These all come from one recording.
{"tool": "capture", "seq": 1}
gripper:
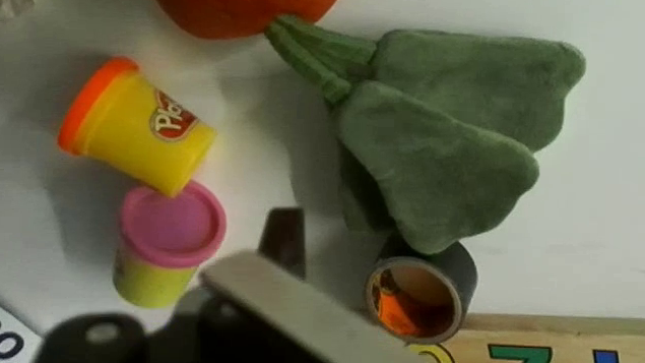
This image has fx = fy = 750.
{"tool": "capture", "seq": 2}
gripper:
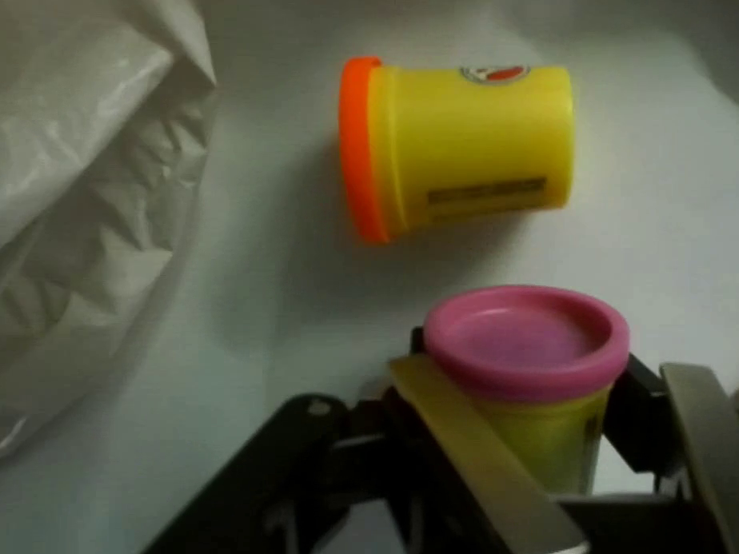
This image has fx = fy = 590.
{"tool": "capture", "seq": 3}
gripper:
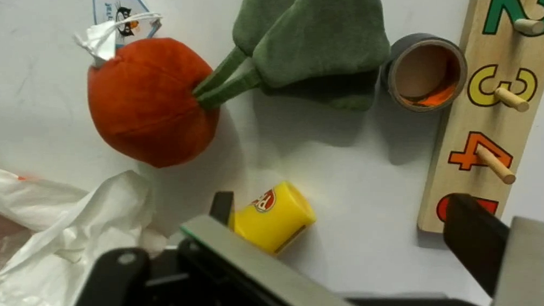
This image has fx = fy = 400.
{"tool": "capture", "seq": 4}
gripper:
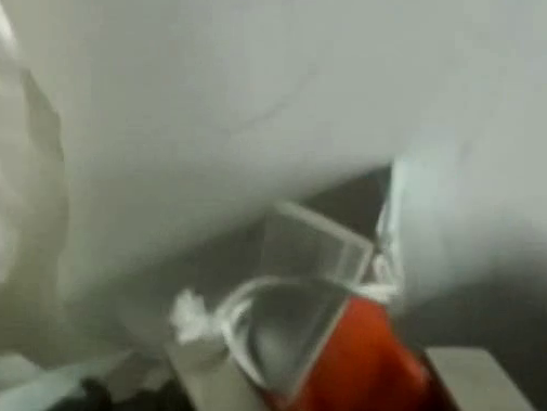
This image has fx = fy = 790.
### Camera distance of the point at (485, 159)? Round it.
0.20 m

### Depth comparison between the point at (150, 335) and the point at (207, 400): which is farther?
The point at (150, 335)

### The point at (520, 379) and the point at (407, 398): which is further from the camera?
The point at (520, 379)

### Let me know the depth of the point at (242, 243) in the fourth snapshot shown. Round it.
0.21 m

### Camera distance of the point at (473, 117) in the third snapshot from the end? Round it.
0.14 m

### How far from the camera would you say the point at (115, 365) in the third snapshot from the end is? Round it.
0.24 m

